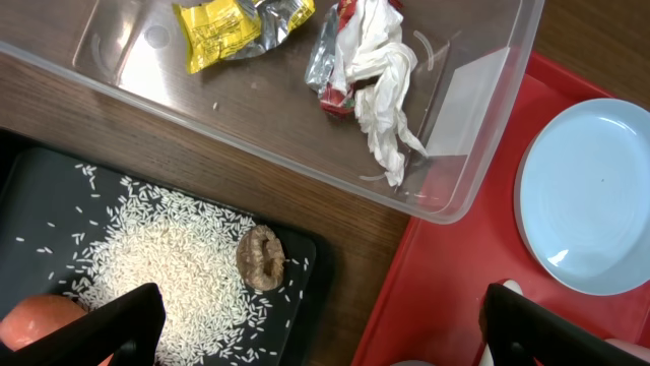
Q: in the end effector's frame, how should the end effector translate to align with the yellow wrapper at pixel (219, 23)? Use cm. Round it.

left by 8 cm, up by 7 cm

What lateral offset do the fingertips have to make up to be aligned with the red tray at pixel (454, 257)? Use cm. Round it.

right by 12 cm

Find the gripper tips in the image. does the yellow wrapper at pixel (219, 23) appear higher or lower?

higher

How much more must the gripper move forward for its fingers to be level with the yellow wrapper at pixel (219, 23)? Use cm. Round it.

21 cm

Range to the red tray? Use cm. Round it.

31 cm

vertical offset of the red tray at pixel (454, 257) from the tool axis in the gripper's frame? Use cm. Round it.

down by 12 cm

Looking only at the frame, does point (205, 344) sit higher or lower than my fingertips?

lower

